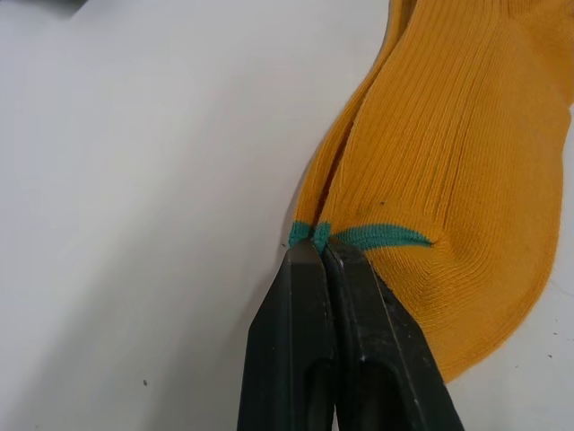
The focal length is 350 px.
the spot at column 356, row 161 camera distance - 11 cm
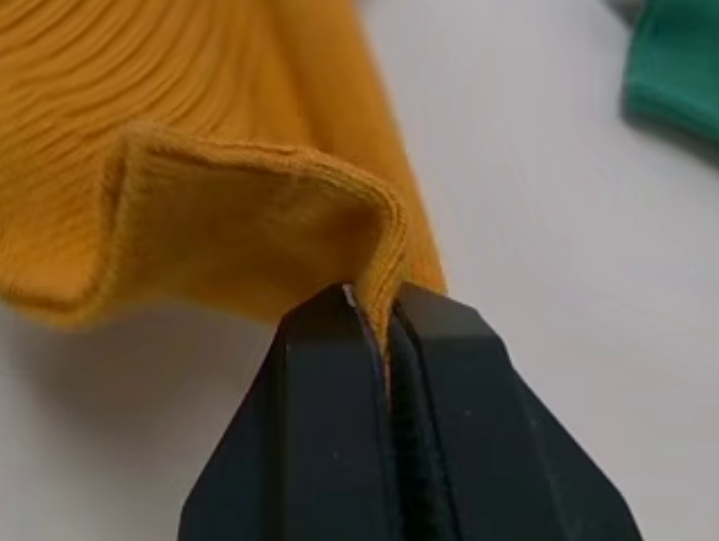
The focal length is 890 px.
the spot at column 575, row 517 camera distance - 7 cm
